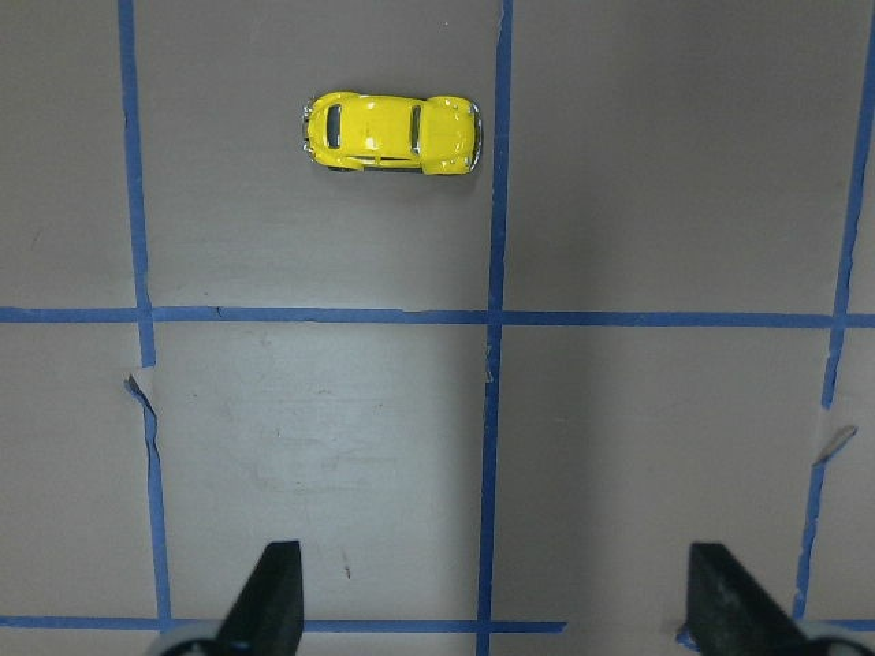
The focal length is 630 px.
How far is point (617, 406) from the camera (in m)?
0.453
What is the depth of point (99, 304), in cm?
43.5
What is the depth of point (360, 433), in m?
0.454
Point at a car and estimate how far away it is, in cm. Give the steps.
Pixel: (353, 130)
Edges: (302, 129), (482, 137)
Span in pixels = sqrt((482 - 302)^2 + (137 - 129)^2) = 180 px
Real span: about 11.4 cm
Depth = focal length * real span / span in pixels = 630 * 11.4 / 180 = 39.9 cm
